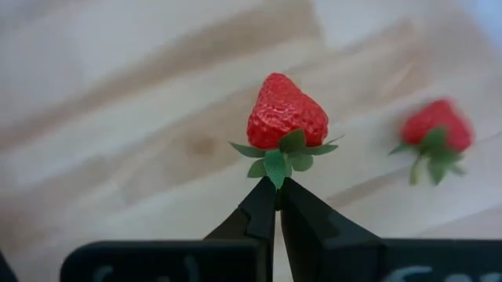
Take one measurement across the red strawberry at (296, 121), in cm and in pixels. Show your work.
True size ≈ 3.2 cm
Endpoints: (256, 105), (326, 133)
Size in pixels = sqrt((326 - 256)^2 + (133 - 105)^2) = 75 px
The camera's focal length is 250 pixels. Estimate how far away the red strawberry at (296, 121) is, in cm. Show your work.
Distance from the camera = focal length * true size / size in pixels = 250 * 3.2 / 75 = 10.7 cm
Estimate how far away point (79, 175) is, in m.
0.225
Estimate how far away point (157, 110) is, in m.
0.220
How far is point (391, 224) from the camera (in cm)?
25.7
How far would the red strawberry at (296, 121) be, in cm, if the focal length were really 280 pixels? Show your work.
Distance from the camera = focal length * true size / size in pixels = 280 * 3.2 / 75 = 11.9 cm
